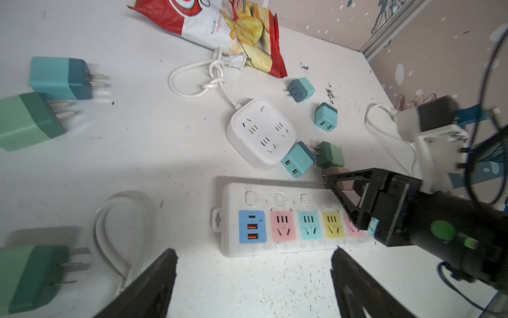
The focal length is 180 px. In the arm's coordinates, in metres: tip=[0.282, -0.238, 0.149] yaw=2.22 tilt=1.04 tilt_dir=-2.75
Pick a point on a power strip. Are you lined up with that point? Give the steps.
Power strip: at (268, 219)
Spot straight below the gripper: (203, 261)
Gap right in the picture ≈ 0.070 m
Gap up in the picture ≈ 0.042 m
Picture right, in the arm's axes = (cos(yaw), sin(yaw)) = (cos(2.22), sin(2.22)) = (-0.605, 0.797)
Picture up, in the arm's axes = (-sin(yaw), cos(yaw)) = (-0.797, -0.605)
Move = gap right · picture right + gap up · picture up = 0.070 · (-0.605, 0.797) + 0.042 · (-0.797, -0.605) = (-0.076, 0.030) m
Goal = tip + move = (0.282, -0.238) + (-0.076, 0.030) = (0.206, -0.208) m
Distance to move = √((-0.076)² + 0.030²) = 0.082 m
Lined up (within 0.02 m)? 0.082 ≥ 0.02, so no
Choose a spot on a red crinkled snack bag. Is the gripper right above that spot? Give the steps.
Red crinkled snack bag: at (235, 25)
Spot straight below the gripper: (203, 261)
Gap right in the picture ≈ 0.003 m
Gap up in the picture ≈ 0.367 m
Picture right, in the arm's axes = (cos(yaw), sin(yaw)) = (cos(2.22), sin(2.22)) = (-0.605, 0.797)
Picture up, in the arm's axes = (-sin(yaw), cos(yaw)) = (-0.797, -0.605)
Move = gap right · picture right + gap up · picture up = 0.003 · (-0.605, 0.797) + 0.367 · (-0.797, -0.605) = (-0.294, -0.220) m
Goal = tip + move = (0.282, -0.238) + (-0.294, -0.220) = (-0.012, -0.458) m
Distance to move = √((-0.294)² + (-0.220)²) = 0.367 m
Lined up (within 0.02 m)? 0.367 ≥ 0.02, so no
